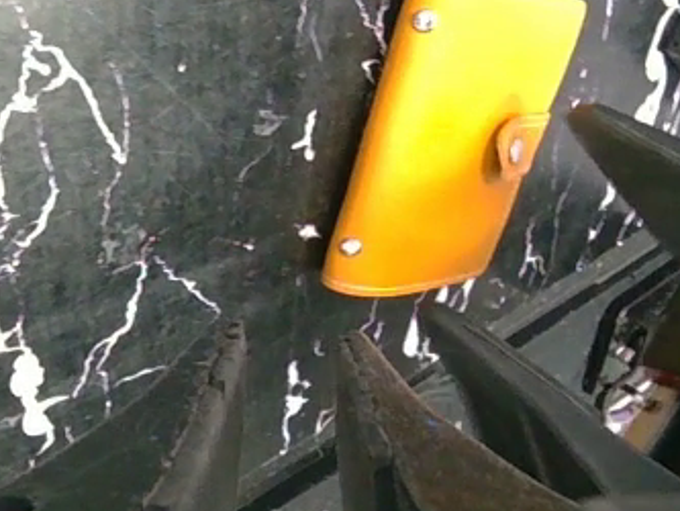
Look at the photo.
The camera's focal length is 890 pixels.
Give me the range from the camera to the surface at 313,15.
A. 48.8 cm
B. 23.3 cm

B. 23.3 cm

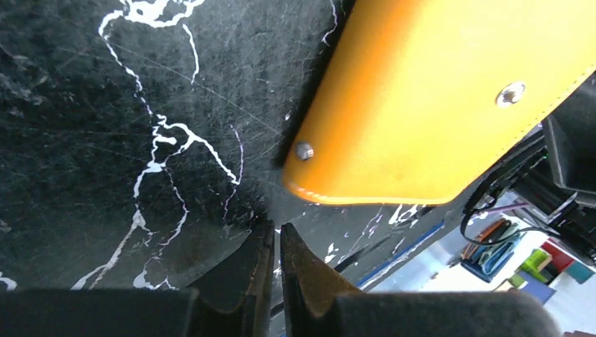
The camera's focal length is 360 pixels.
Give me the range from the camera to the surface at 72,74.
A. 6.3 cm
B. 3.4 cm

A. 6.3 cm

